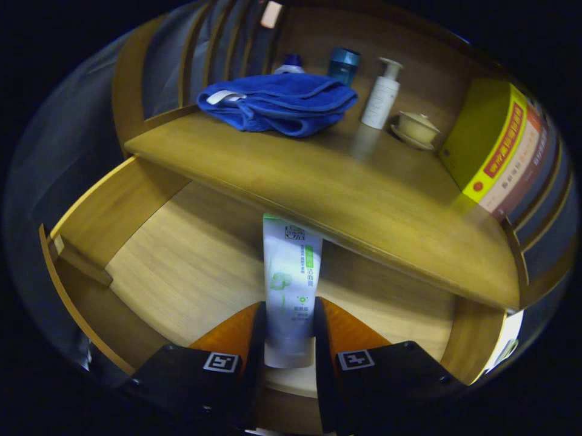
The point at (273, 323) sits 107 mm from the camera.
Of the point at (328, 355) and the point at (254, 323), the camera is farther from the point at (254, 323).
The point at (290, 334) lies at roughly 104 mm from the camera.
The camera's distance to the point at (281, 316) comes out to 109 mm.
